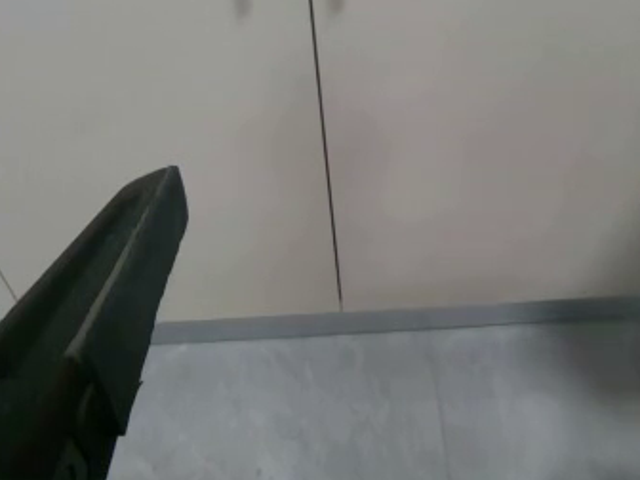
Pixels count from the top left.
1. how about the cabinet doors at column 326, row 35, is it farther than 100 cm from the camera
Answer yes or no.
No.
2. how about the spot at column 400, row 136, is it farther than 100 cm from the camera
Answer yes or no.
No.
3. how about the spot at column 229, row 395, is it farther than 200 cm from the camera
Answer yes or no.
No.
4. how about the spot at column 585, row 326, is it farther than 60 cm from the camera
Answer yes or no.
Yes.
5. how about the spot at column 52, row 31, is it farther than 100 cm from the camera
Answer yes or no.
No.
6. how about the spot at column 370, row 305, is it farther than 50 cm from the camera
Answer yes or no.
Yes.
